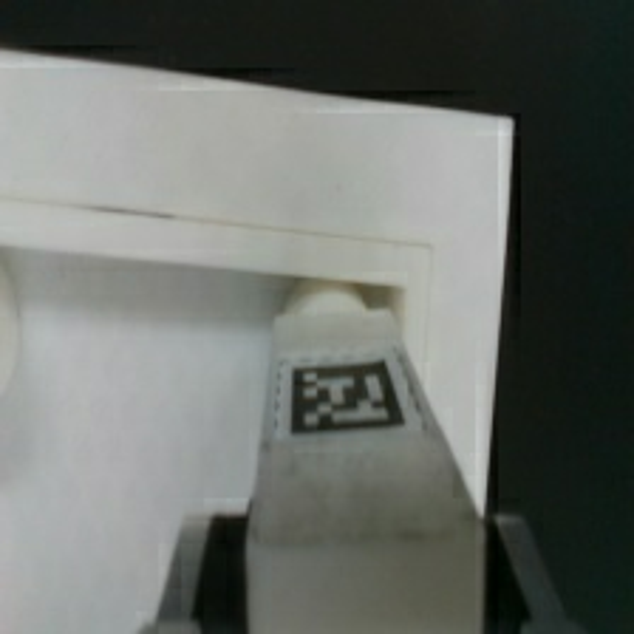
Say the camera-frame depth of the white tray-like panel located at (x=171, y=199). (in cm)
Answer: 11.8 cm, roughly.
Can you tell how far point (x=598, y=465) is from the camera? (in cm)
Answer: Roughly 16.4 cm.
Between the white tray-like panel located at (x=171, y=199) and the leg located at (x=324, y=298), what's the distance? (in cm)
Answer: Somewhere around 4.4 cm.
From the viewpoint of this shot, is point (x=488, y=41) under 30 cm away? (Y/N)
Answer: Y
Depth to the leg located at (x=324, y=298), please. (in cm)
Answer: I'd estimate 12.7 cm.
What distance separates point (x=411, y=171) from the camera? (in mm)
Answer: The depth is 121 mm.
